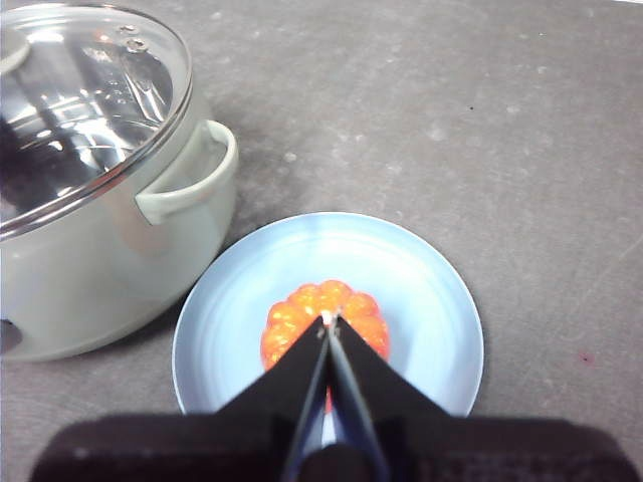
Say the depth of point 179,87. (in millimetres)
281 mm.
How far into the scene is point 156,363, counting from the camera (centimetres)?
31.6 cm.
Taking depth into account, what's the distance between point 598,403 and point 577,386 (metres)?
0.015 m.
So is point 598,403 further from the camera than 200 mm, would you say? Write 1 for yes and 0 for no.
1
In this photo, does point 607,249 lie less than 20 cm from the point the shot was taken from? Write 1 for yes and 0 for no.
0
